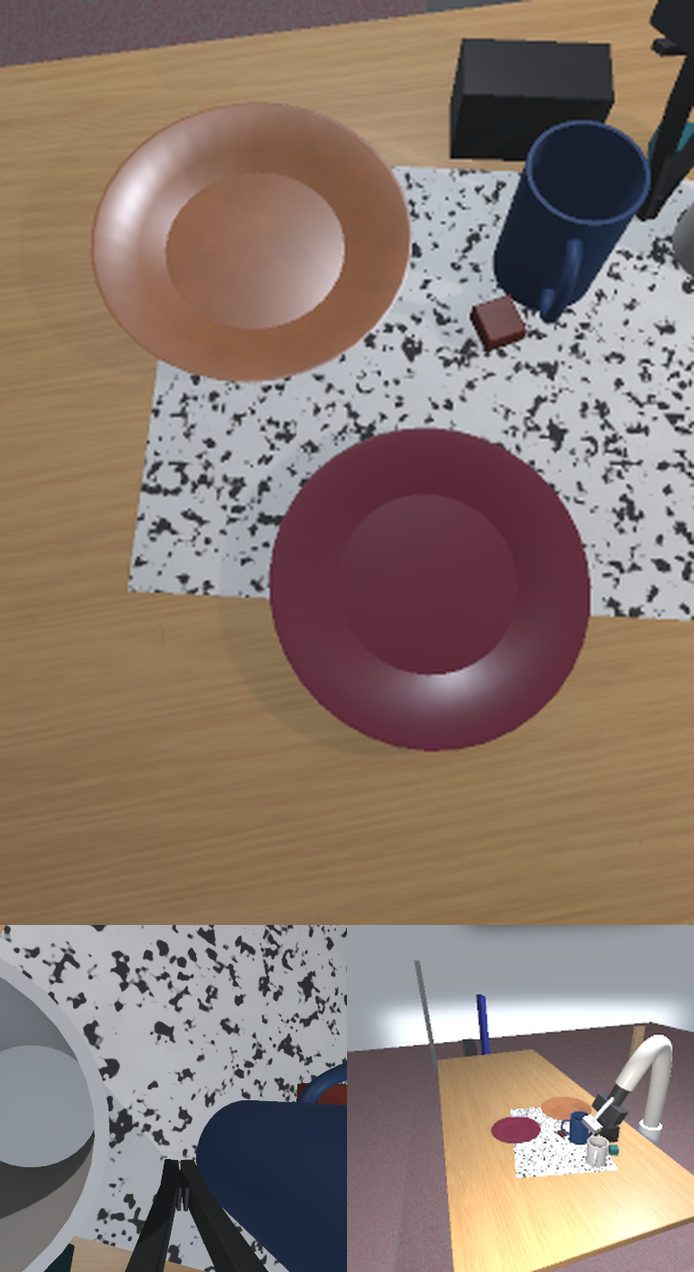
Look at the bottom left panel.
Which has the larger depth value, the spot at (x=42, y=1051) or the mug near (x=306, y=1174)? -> spot at (x=42, y=1051)
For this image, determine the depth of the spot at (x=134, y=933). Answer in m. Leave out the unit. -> 0.128
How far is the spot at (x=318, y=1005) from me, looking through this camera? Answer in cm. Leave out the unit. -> 17.8
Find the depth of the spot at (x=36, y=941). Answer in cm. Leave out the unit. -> 11.1
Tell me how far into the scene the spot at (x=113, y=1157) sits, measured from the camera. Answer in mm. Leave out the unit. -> 127
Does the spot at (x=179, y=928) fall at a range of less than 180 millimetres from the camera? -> Yes
